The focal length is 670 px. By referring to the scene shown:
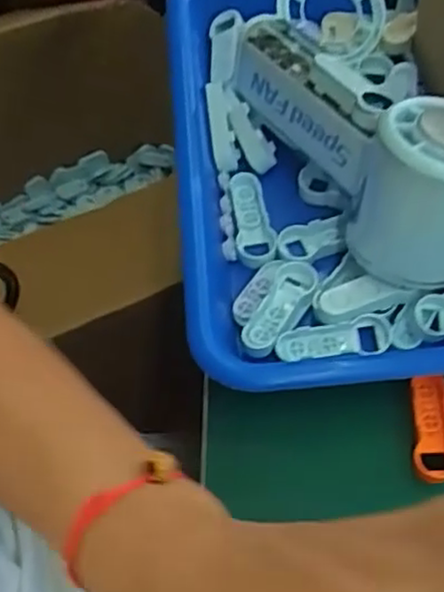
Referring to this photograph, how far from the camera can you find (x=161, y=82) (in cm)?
75.1

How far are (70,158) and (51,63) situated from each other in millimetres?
144

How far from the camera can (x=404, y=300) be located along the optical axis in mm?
304

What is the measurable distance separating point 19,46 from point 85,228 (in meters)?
0.184

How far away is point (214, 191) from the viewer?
354 mm

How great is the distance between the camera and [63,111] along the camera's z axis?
31.69 inches

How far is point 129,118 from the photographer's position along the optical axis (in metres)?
0.805

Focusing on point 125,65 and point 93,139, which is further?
point 93,139

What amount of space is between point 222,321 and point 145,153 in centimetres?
62.4

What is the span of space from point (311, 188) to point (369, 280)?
0.068m

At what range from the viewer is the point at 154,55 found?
2.432 feet

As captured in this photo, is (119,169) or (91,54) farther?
(119,169)

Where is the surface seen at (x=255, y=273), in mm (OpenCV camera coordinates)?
(16, -9, 327)

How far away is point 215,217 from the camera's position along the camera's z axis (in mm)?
341

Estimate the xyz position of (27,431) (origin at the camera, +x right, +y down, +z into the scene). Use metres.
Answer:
(-0.065, 0.046, 0.224)

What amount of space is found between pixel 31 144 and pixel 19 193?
0.233 feet

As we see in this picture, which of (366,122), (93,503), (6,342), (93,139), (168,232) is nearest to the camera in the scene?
(93,503)

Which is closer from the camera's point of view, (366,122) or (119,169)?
(366,122)

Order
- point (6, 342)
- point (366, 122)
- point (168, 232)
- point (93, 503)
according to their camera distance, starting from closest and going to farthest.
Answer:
1. point (93, 503)
2. point (6, 342)
3. point (366, 122)
4. point (168, 232)

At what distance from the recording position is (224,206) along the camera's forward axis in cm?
34.6

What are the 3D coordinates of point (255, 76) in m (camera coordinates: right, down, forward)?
(0.017, -0.101, 0.354)

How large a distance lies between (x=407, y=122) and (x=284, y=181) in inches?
3.45

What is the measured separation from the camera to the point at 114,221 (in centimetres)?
71.6
